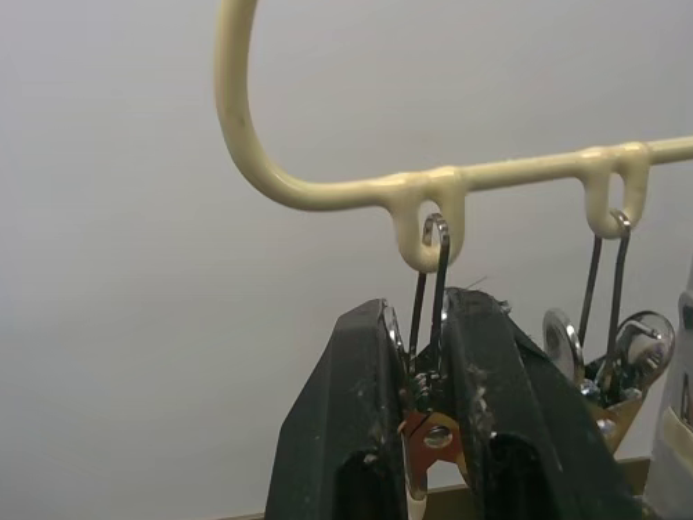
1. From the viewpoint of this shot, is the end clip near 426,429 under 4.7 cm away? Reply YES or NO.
NO
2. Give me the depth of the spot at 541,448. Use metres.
About 0.060 m
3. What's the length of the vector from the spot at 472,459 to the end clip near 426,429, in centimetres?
About 3.1 cm
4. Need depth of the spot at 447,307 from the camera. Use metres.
About 0.096 m
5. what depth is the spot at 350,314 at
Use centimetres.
About 10.2 cm
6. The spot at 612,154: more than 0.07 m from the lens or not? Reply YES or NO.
YES
